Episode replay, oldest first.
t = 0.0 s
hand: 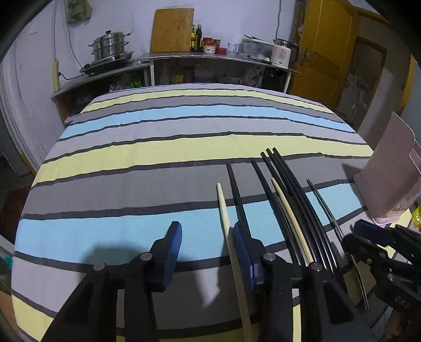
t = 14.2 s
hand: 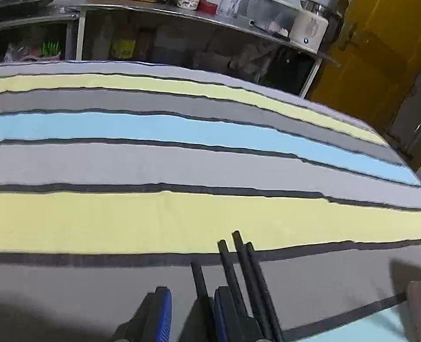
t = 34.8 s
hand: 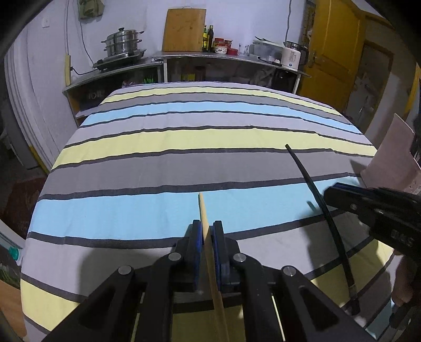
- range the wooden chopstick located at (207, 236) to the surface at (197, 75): 54.6 inches.
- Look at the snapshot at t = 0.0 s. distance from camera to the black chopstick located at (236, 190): 6.1 inches.
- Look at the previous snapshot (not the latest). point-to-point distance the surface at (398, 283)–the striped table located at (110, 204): 9.1 inches.
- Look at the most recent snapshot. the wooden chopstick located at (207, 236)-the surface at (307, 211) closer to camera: The wooden chopstick located at (207, 236).
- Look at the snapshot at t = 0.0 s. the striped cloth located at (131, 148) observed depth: 7.2 inches.
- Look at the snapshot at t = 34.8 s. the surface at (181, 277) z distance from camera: 2.7 inches.
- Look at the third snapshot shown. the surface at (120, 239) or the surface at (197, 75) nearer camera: The surface at (120, 239).
